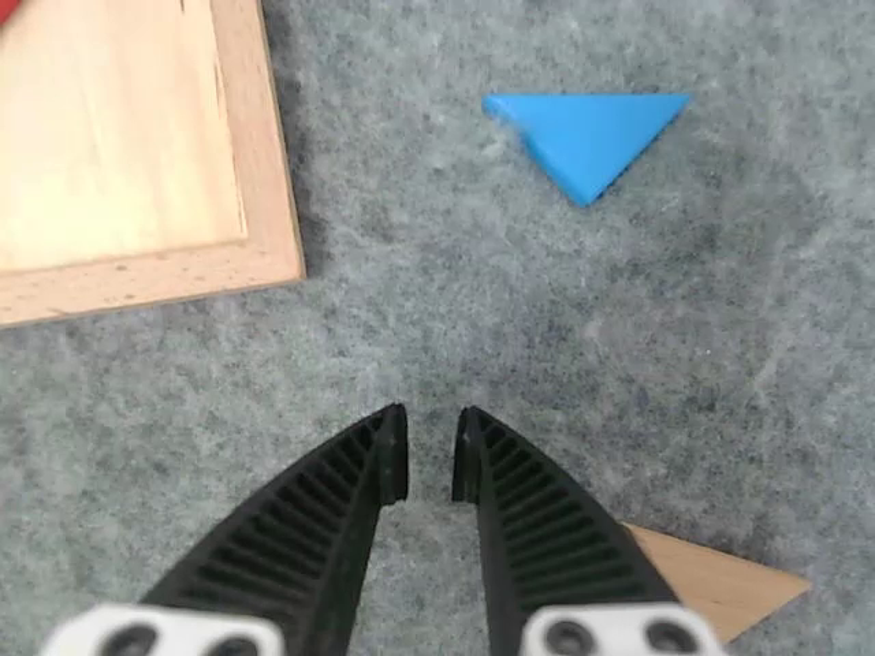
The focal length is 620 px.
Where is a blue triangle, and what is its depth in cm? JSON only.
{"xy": [588, 133], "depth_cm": 14.4}
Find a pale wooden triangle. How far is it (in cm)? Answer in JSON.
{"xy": [717, 580], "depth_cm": 14.9}
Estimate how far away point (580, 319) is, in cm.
15.0
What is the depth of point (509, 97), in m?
0.142
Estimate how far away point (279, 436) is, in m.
0.142
